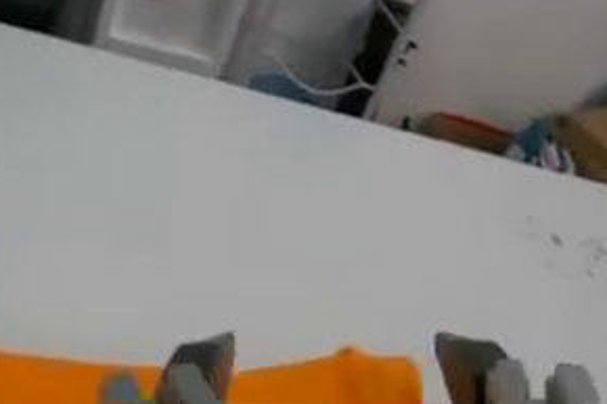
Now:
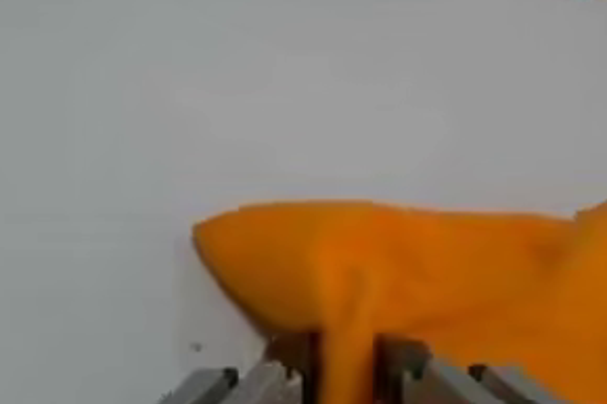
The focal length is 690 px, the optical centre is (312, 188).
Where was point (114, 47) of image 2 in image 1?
out of view
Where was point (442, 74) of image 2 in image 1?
[201, 222]
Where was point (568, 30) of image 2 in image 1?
[398, 180]
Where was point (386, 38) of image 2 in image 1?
[150, 185]
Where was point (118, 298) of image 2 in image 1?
out of view
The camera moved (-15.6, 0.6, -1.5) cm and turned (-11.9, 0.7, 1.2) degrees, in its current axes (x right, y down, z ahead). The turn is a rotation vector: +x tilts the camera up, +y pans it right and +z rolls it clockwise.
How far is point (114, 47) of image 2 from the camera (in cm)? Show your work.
Match in image 1: out of view, so can't triangulate
Depth by eye ≈ 32.4 cm
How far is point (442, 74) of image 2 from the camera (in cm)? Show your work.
Match in image 1: (201, 222)
Lens distortion: small
Without the rotation = (201, 222) rotated by (11.9, -0.7, -1.2) degrees = (190, 80)
Disparity in x = 190 - 442 = -252 px
Pixels from centre = 190 - 312 = -122 px
Depth = (focal length · move right - pixels from centre · move ahead) / disparity = (690 · (-15.6) - (-122) · (-1.5)) / (-252) = (-10764 - 183) / (-252) = -10947 / (-252) = 43.4 cm
